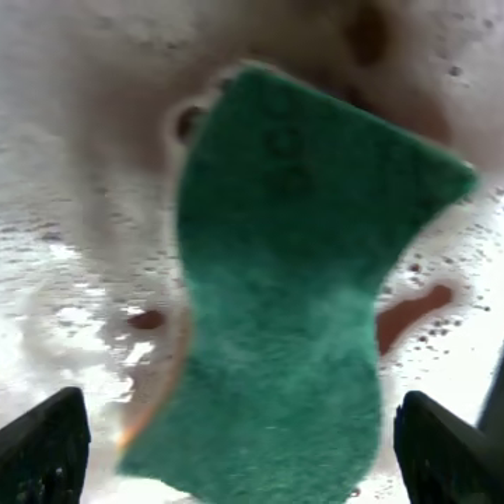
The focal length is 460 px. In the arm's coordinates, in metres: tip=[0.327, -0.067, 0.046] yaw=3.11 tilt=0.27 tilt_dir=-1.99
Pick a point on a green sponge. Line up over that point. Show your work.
Green sponge: at (282, 282)
Going straight down, the gripper lands at: (228, 358)
Error right in the image ≈ 0.013 m
Error up in the image ≈ 0.022 m
Image right, in the arm's axes = (cos(yaw), sin(yaw)) = (cos(3.11), sin(3.11)) = (-1.000, 0.032)
Image up, in the arm's axes = (-sin(yaw), cos(yaw)) = (-0.032, -1.000)
Move = error right × image right + error up × image up = 0.013 × (-1.000, 0.032) + 0.022 × (-0.032, -1.000) = (-0.014, -0.022) m
Target = tip + move = (0.327, -0.067) + (-0.014, -0.022) = (0.313, -0.089) m
Length of the move = √((-0.014)² + (-0.022)²) = 0.026 m
Lined up to begin with (within 0.02 m)? 0.026 ≥ 0.02, so no
